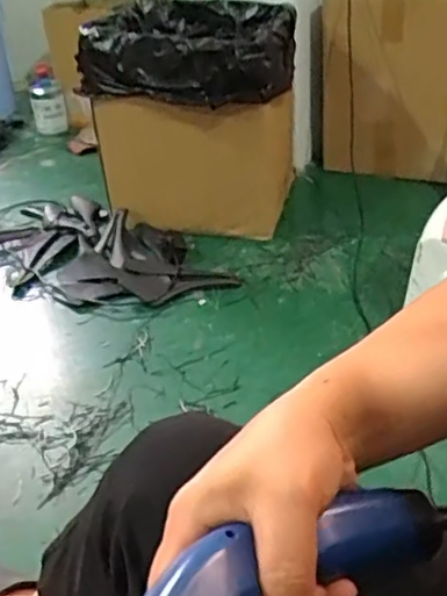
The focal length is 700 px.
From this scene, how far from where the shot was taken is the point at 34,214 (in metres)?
1.625

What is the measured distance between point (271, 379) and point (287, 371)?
0.041 meters

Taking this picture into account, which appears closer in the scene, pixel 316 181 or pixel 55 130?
pixel 316 181

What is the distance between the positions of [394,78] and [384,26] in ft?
0.398

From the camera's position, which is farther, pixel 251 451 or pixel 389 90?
pixel 389 90

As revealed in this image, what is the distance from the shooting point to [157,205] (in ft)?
4.840

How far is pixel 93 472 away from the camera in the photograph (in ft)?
3.254

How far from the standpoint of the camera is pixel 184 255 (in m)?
1.415

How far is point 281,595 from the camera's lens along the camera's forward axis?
0.274 meters

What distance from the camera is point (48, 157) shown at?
6.280 feet

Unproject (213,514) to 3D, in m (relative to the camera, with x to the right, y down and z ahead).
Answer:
(-0.005, 0.092, 0.300)

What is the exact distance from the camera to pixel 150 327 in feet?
4.120

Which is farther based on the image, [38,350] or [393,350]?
[38,350]

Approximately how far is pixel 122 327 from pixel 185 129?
40.7 cm

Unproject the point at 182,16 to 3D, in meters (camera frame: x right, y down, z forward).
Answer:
(-0.090, -0.624, 1.532)

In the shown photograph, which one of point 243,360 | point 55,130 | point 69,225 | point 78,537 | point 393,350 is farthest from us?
point 55,130

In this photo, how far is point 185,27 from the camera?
1527mm

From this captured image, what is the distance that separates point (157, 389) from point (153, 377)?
31mm

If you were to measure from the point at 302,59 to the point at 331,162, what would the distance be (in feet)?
0.782

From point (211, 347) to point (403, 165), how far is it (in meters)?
0.766

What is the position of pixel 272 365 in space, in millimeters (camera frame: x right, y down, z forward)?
(82, 113, 1172)

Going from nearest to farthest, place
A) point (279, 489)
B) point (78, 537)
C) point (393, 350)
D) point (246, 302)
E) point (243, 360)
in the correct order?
point (279, 489) < point (393, 350) < point (78, 537) < point (243, 360) < point (246, 302)

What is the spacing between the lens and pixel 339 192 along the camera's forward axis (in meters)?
1.615
